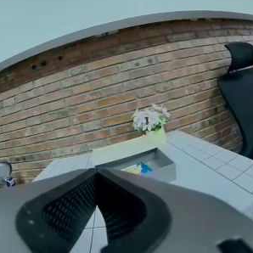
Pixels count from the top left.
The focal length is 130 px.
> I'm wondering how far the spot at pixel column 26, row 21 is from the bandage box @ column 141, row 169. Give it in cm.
around 97.0 cm
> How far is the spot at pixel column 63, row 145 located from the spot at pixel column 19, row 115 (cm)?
around 38.3 cm
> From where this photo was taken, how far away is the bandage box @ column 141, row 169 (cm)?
around 44.0 cm
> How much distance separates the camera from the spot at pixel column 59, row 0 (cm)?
around 45.8 cm
